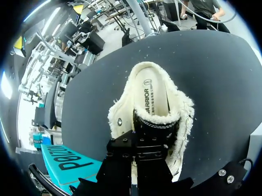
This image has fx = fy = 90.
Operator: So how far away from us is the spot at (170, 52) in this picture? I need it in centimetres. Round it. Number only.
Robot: 19
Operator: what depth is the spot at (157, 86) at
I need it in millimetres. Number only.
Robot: 149
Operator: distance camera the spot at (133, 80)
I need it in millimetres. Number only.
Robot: 162
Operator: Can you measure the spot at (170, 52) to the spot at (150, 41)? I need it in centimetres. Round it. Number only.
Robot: 9
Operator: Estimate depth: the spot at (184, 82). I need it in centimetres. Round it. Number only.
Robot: 16
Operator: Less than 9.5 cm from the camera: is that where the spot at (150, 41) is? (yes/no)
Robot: no
